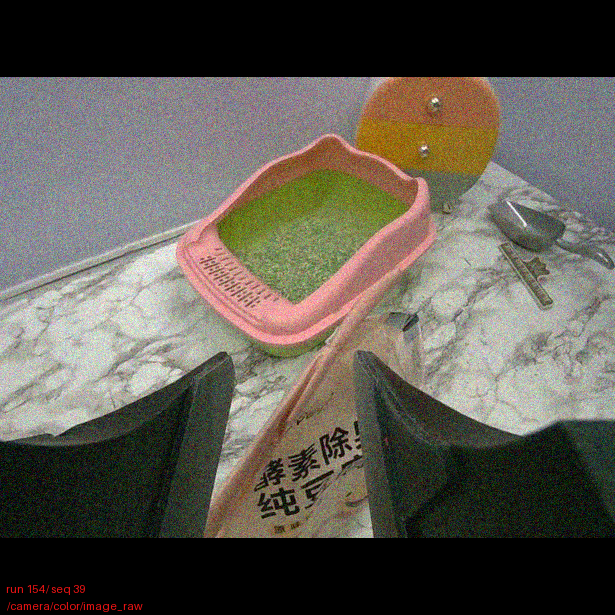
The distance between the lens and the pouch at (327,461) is 263 mm.
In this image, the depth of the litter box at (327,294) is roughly 467 mm.
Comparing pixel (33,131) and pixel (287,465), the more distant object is pixel (33,131).
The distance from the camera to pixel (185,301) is 604 mm.
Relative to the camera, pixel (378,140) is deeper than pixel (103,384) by 124 mm.
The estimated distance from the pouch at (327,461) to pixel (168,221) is 593 mm.
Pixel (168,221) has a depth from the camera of 707 mm.
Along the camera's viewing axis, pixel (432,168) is 656 mm out.
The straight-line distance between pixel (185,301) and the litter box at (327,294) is 260 mm.
